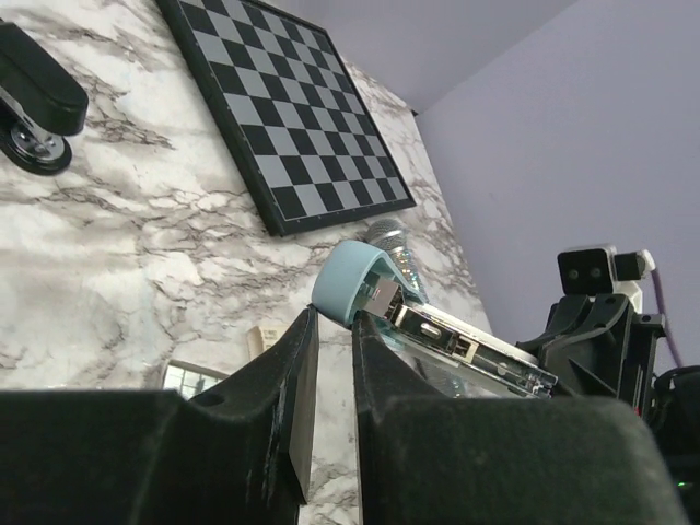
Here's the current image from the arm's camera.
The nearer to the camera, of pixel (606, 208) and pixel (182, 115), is pixel (182, 115).
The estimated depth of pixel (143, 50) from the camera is 390 mm.
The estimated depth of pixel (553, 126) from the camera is 758 mm.
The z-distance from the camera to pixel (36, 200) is 267 mm.
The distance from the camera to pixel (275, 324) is 374 mm.
